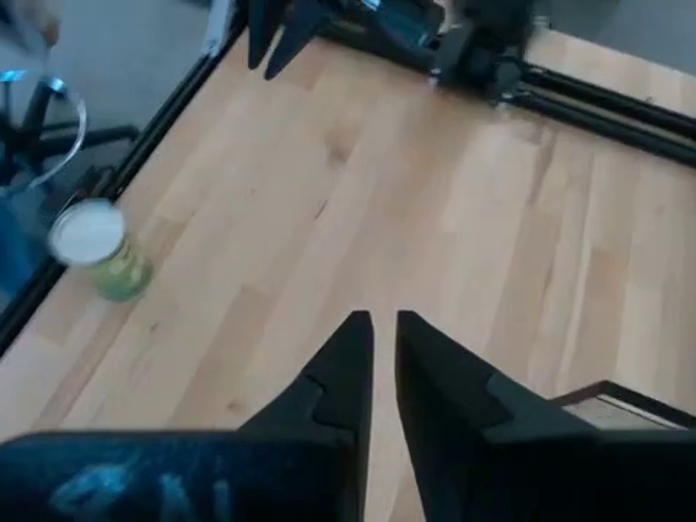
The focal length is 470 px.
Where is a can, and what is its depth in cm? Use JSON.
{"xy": [90, 244], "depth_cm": 44.3}
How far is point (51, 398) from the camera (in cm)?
47.1
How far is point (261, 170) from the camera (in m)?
0.609
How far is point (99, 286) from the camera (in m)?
0.487
